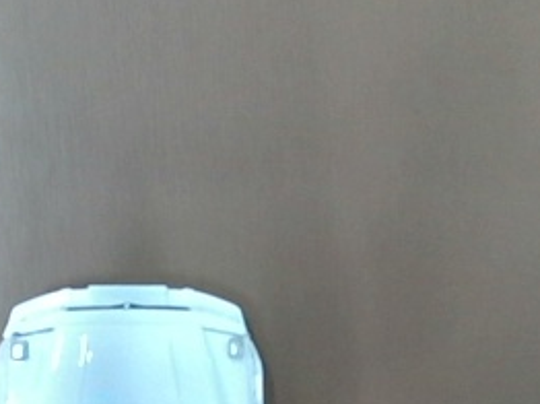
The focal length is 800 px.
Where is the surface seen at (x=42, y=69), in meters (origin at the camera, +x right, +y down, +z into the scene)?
(-0.047, -0.027, 0.165)

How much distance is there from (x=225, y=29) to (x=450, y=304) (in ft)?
0.245

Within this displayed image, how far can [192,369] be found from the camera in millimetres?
136

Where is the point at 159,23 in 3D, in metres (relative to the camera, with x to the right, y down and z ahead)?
(-0.023, -0.036, 0.170)

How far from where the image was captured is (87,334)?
0.437ft

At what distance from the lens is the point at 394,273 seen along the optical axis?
174 millimetres

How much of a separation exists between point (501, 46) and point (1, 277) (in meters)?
0.117

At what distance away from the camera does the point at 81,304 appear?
0.137m

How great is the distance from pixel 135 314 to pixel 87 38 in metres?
0.063

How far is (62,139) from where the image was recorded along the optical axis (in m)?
0.164

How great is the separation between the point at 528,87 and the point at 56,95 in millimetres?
100

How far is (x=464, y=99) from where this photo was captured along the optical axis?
0.180 meters

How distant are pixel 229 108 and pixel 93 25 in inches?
1.28

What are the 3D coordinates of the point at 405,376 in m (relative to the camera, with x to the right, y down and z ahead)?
(0.029, 0.038, 0.172)

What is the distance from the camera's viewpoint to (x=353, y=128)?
0.175 meters

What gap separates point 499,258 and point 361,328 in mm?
34

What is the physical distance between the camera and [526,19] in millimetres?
184

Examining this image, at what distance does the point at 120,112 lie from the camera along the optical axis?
0.547 ft
